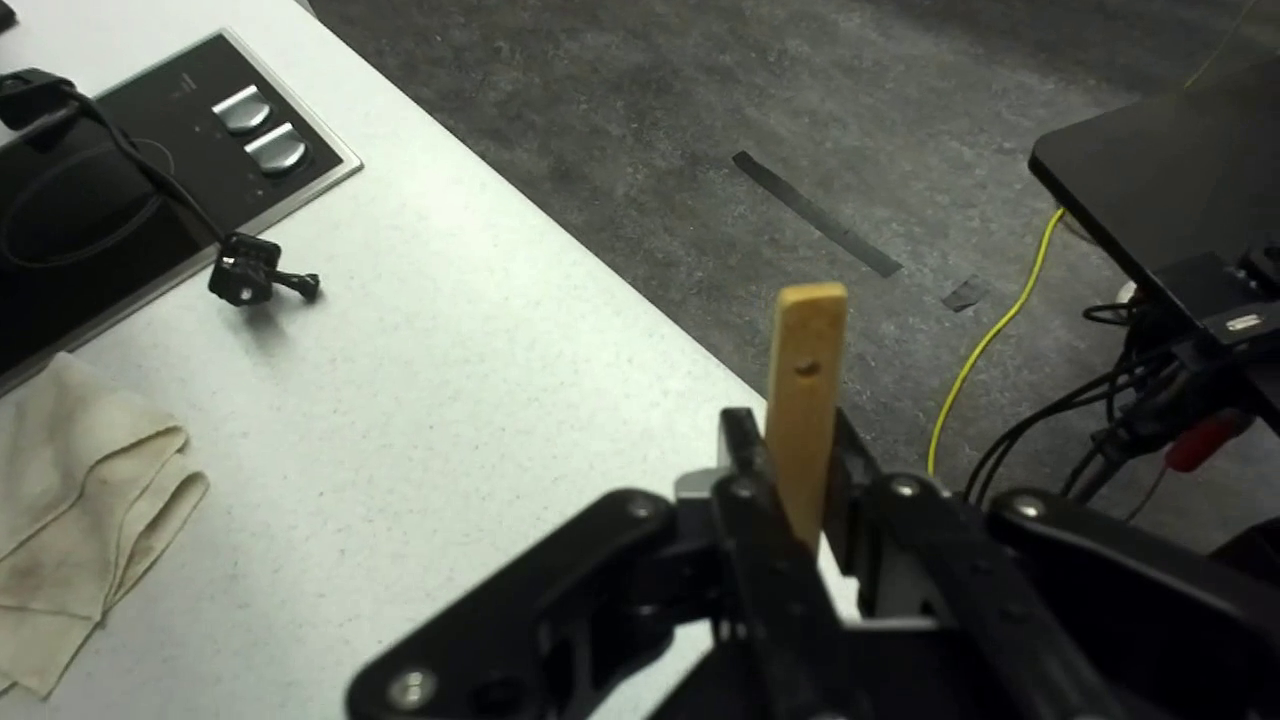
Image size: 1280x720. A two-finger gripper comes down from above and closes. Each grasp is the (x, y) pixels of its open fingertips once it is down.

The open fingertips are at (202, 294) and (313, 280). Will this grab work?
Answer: Yes

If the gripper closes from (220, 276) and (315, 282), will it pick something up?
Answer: Yes

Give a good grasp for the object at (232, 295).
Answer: [[238, 324], [299, 252]]

